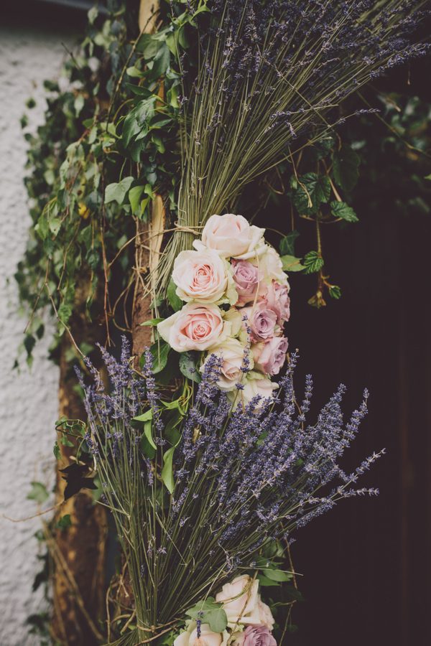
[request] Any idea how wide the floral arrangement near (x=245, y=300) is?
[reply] 13.0 centimetres.
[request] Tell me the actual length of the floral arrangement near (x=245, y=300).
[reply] 18.5 centimetres.
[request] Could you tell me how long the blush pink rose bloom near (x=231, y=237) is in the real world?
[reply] 6.1 centimetres.
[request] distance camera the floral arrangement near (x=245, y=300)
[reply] 68.0 centimetres.
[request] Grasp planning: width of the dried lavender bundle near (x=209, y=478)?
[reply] 27.0 centimetres.
